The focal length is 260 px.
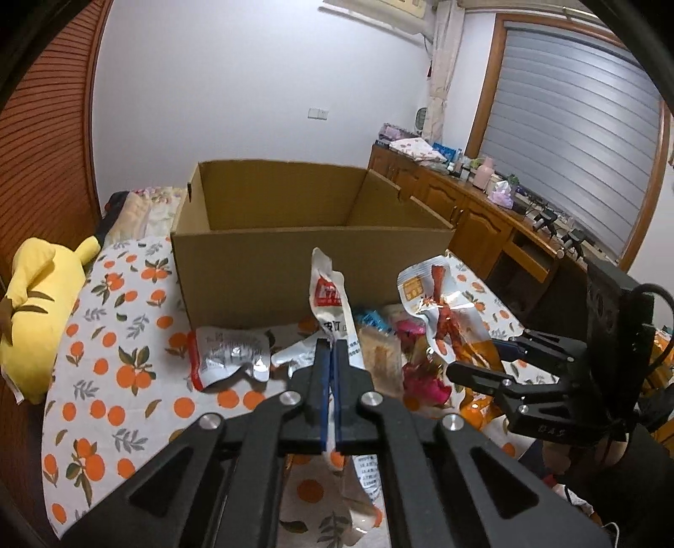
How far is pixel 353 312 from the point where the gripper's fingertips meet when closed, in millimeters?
181

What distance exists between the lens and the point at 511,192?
1352 millimetres

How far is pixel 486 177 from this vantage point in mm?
1472

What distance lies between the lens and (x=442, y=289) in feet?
0.712

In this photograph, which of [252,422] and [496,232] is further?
[496,232]

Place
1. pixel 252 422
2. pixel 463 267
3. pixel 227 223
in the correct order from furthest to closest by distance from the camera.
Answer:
pixel 463 267, pixel 227 223, pixel 252 422

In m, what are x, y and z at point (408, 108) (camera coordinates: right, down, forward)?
(0.719, -1.675, 2.048)

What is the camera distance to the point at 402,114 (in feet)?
6.830

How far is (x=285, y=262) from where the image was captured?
22.7 cm

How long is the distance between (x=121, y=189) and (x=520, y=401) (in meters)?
2.476

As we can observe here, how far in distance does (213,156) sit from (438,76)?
79.37 inches

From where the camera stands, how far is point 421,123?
204.3cm

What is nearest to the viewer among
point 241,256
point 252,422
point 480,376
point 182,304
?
point 252,422

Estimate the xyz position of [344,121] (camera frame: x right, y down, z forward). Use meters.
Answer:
(0.089, -1.396, 1.980)

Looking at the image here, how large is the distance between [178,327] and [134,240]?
0.234 meters

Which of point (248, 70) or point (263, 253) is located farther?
point (248, 70)

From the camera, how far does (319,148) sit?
207.4cm

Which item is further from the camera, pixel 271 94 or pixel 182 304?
pixel 271 94

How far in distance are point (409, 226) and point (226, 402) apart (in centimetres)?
32.5

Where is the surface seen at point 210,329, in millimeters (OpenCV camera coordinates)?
(-127, 50, 239)

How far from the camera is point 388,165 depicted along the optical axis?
207.7 centimetres

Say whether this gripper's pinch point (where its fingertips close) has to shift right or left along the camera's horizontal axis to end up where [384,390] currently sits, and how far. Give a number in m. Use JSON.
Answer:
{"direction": "right", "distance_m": 0.045}

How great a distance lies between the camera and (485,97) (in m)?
1.391

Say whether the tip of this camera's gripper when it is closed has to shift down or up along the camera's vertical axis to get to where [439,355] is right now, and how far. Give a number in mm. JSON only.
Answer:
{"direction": "down", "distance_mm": 24}

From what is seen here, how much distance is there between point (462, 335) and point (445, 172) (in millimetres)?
1817

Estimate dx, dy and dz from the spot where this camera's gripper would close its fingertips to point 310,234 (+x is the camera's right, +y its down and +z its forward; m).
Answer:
(-0.020, -0.073, 0.086)

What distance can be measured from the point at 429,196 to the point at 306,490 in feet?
6.120
